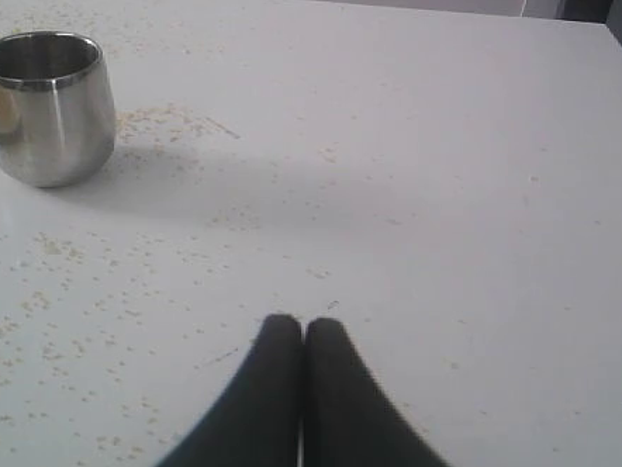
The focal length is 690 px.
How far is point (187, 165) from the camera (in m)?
0.46
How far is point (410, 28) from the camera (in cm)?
66.6
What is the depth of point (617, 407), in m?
0.32
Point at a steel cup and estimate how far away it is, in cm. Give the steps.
Location: (45, 106)
Opposite edges: (34, 31), (58, 187)
Apparent size = √((58 - 34)² + (187 - 31)²) = 158 px
Real size ≈ 9.7 cm
Distance from the camera = focal length × real size / apparent size = 690 × 9.7 / 158 = 42.4 cm
